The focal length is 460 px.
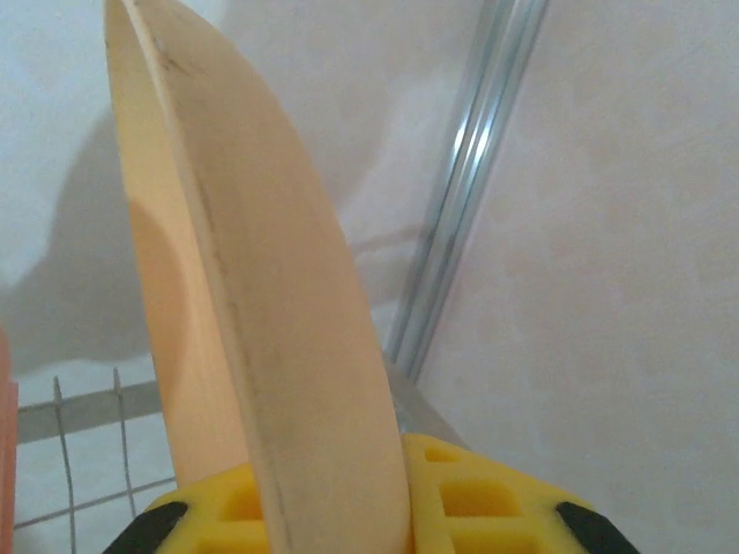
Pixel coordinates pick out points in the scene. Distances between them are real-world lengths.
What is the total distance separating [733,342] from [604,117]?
17.0cm

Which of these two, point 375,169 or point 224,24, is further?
point 375,169

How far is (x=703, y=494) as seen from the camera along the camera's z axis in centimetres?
28.5

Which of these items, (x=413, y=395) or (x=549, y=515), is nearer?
(x=549, y=515)

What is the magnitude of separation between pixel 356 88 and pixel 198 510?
32.9 centimetres

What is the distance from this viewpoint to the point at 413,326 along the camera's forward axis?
1.601 ft

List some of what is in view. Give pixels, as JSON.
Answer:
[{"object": "round tan-orange plate", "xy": [232, 290]}]

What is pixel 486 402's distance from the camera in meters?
0.443

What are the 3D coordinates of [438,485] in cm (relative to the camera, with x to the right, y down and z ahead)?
(1.1, 3.1, 6.9)

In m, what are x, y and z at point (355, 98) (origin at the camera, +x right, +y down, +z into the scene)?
(-0.011, -0.138, 0.343)

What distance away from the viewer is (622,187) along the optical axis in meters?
0.315

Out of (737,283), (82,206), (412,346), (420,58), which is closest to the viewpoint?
(737,283)

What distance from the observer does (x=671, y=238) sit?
0.291 metres

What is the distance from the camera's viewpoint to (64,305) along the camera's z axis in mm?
313

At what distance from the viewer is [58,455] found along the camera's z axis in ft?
1.242

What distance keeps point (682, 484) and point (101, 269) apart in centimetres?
41.7

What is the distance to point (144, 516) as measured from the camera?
0.060 meters

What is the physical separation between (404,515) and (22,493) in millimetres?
458
